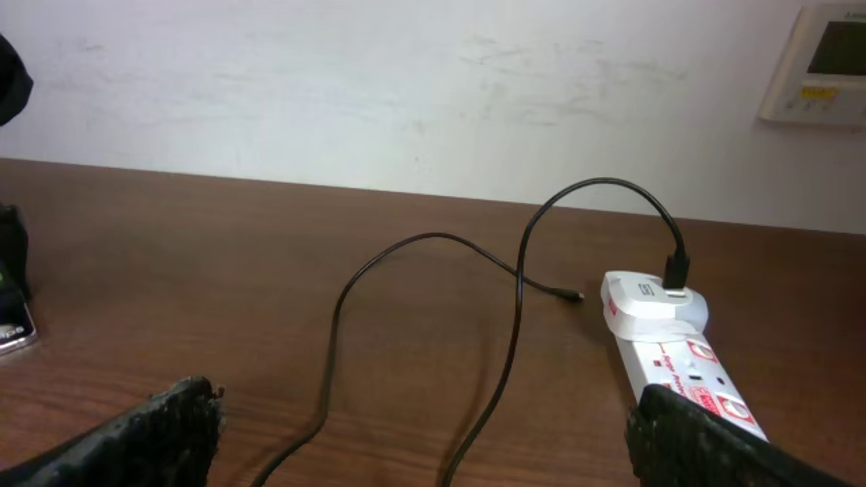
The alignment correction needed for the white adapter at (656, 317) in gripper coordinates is 17.0 cm to the right and 11.7 cm down.
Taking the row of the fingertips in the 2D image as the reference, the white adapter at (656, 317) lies above it.
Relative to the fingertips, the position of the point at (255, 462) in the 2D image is lower.
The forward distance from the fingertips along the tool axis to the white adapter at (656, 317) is 20.6 cm.
